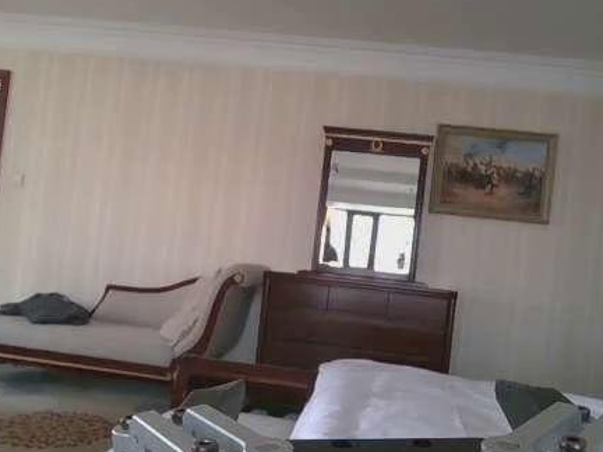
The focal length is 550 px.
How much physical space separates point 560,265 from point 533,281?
203mm

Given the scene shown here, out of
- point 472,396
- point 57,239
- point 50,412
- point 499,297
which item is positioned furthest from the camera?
point 57,239

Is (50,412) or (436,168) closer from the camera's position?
(50,412)

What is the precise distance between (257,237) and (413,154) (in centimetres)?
120.1

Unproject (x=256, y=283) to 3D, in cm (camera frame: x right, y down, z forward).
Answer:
(-26.4, 34.7, 327.7)

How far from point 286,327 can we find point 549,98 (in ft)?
7.577

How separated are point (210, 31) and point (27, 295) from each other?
2248 mm

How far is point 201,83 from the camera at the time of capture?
3965mm

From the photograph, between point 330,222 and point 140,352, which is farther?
point 330,222

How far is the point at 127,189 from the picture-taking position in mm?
3969

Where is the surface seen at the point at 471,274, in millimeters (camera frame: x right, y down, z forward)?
(1139, 324, 3608)

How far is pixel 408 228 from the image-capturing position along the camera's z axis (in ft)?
12.007

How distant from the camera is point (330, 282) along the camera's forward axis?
10.723ft

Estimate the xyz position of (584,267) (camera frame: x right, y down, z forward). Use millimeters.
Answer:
(1878, 271, 3509)

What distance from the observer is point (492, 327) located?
3557mm

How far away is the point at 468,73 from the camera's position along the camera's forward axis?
3.724 meters

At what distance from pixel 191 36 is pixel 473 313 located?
2.721 meters

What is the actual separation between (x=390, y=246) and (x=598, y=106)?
167.3 cm

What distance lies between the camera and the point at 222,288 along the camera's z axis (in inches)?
120.98

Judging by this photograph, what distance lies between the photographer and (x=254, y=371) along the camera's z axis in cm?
176.8

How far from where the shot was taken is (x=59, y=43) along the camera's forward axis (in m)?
4.121

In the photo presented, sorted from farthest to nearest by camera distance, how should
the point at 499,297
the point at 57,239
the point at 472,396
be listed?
the point at 57,239 → the point at 499,297 → the point at 472,396

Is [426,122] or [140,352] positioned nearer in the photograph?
[140,352]
